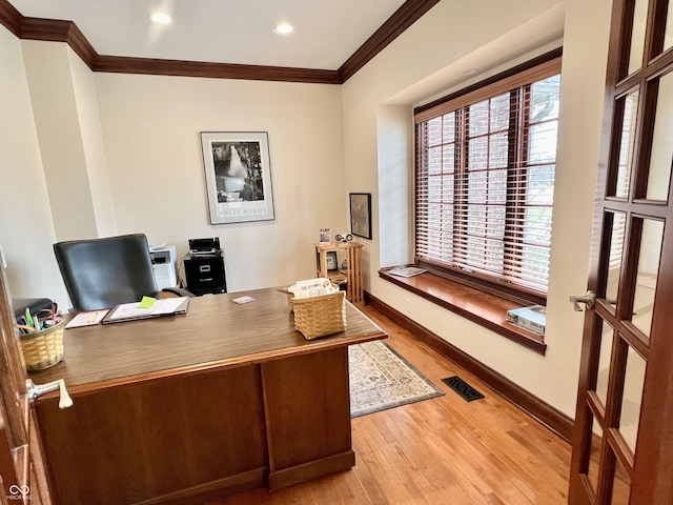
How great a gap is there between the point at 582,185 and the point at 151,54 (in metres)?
3.84

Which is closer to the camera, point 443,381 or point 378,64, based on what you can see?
point 443,381

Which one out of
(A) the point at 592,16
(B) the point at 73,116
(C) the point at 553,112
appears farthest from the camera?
(B) the point at 73,116

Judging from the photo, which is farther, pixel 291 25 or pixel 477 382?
pixel 291 25

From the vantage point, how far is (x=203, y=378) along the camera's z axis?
59.4 inches

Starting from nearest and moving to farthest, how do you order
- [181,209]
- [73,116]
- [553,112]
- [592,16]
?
[592,16], [553,112], [73,116], [181,209]

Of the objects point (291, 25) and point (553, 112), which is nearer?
point (553, 112)

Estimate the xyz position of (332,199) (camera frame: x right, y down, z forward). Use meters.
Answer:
(-0.05, -0.67, 4.55)

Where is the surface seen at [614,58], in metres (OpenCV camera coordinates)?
(0.88, -0.61, 1.13)

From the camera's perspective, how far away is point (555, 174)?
183 centimetres

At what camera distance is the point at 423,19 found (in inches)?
104

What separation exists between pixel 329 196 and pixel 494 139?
2247 mm

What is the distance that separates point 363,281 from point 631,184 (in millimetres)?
3360

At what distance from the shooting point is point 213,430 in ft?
5.12

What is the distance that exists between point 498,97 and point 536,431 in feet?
7.26

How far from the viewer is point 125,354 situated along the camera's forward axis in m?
1.36

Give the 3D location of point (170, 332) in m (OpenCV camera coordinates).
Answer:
(-0.72, 0.35, 1.55)

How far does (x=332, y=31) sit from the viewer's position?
10.4 ft

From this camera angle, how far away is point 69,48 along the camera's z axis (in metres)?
2.95

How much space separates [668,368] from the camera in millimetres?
791

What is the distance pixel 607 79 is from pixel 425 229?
252 centimetres

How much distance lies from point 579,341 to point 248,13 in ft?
10.4

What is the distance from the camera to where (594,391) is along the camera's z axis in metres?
1.26
